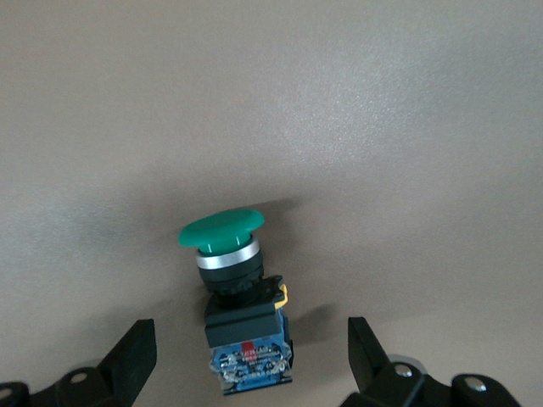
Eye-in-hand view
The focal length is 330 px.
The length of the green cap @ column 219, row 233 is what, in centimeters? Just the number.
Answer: 3.8
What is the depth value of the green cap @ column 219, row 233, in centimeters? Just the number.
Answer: 14.9
